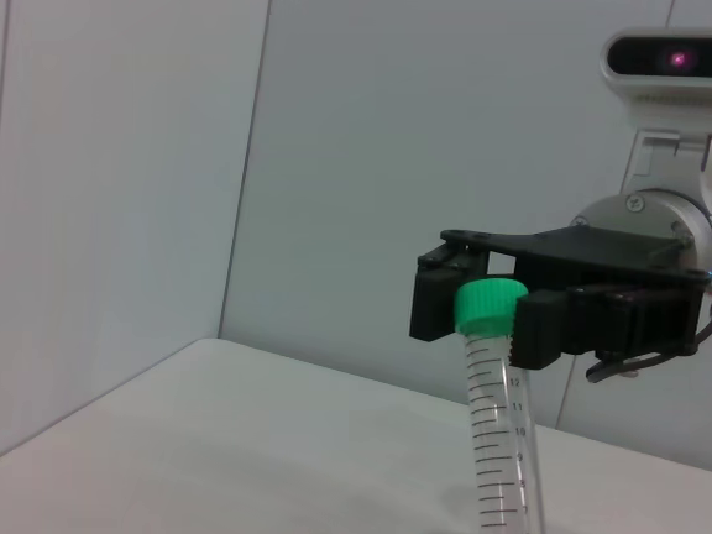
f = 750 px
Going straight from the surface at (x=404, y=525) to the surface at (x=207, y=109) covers 41.5 cm.
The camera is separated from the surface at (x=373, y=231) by 81.4 cm.
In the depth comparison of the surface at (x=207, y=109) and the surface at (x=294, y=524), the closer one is the surface at (x=294, y=524).
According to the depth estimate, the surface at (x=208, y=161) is 73.8 cm from the camera.
